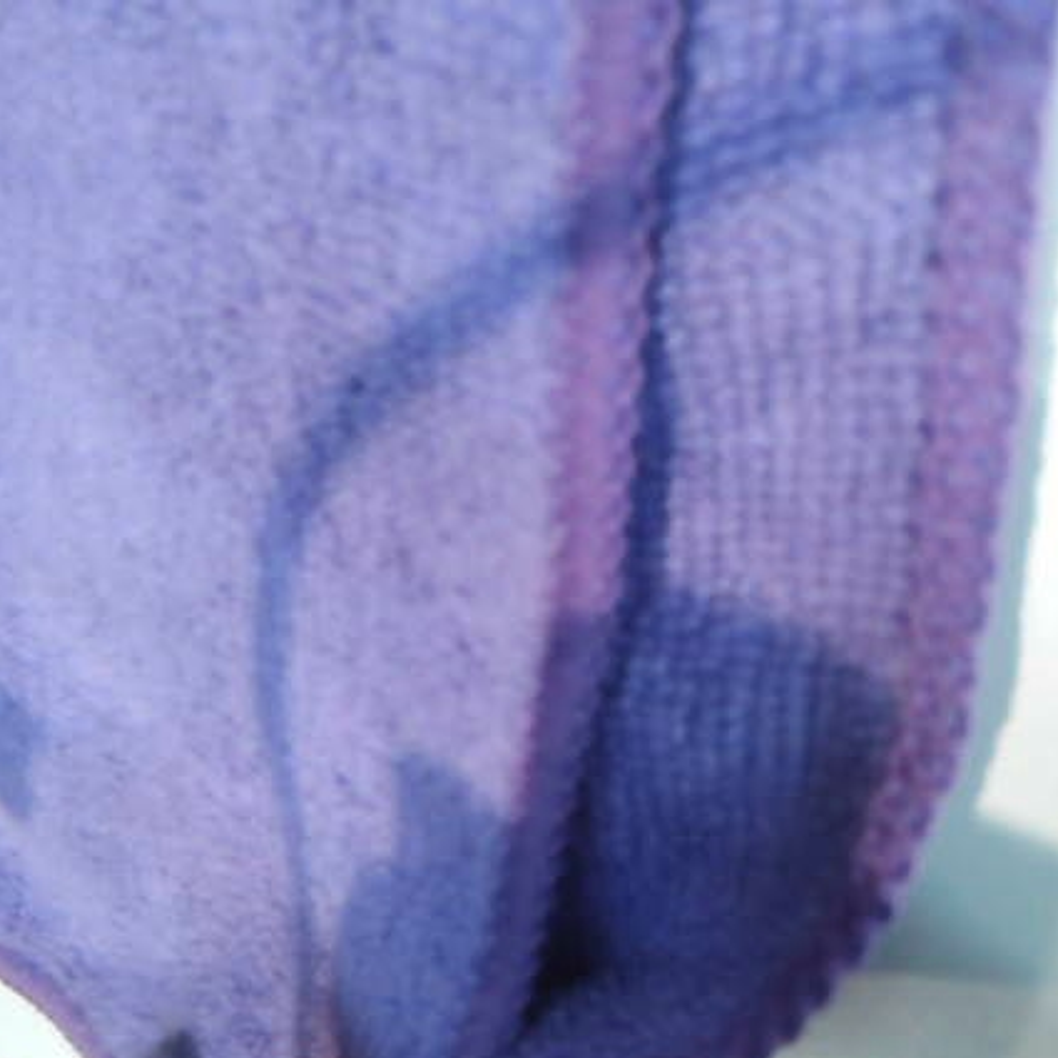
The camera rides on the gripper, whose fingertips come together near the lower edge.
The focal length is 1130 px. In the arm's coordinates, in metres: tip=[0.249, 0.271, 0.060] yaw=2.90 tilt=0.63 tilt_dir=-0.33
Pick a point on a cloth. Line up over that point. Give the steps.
Cloth: at (424, 551)
Going straight down, the gripper lands at: (446, 968)
Offset right in the image ≈ -0.006 m
Offset up in the image ≈ 0.039 m
Image right, in the arm's axes = (cos(yaw), sin(yaw)) = (cos(2.90), sin(2.90)) = (-0.971, 0.239)
Image up, in the arm's axes = (-sin(yaw), cos(yaw)) = (-0.239, -0.971)
Move = offset right * image right + offset up * image up = -0.006 * (-0.971, 0.239) + 0.039 * (-0.239, -0.971) = (-0.003, -0.039) m
Goal = tip + move = (0.249, 0.271) + (-0.003, -0.039) = (0.246, 0.232) m
Length of the move = sqrt((-0.003)^2 + (-0.039)^2) = 0.039 m
Lined up already (within 0.02 m)? 0.039 >= 0.02, so no
